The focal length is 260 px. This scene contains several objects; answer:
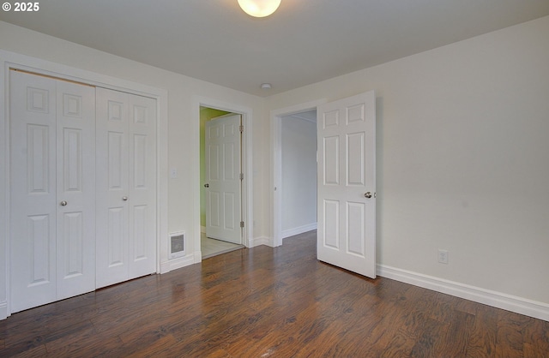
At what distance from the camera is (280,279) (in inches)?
112

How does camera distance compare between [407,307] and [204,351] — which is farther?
[407,307]

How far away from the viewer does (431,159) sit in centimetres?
260

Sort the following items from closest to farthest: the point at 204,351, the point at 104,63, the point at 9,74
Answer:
1. the point at 204,351
2. the point at 9,74
3. the point at 104,63

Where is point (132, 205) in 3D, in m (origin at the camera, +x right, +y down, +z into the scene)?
(-1.56, 0.30, 2.85)

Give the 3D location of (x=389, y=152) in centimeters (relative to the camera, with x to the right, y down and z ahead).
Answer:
(128, -30, 288)

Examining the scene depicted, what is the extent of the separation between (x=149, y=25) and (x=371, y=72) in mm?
2320

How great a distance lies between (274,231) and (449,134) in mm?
2651

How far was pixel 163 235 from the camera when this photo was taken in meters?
3.07

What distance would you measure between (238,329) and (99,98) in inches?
99.7

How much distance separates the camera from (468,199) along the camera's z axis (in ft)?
7.86

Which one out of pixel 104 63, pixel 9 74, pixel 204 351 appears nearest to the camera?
pixel 204 351

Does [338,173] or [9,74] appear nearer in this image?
[9,74]

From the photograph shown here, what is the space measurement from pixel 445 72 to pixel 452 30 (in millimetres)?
396

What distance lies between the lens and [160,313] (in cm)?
218

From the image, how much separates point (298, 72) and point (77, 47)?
7.45ft

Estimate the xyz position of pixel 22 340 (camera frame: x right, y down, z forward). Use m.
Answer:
(-1.76, 1.13, 1.82)

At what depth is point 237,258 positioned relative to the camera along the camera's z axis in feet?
11.7

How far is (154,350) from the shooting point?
1.71 metres

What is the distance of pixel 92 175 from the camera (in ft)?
8.44

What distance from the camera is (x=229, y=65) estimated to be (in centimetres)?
294

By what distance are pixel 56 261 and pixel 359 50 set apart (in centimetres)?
350
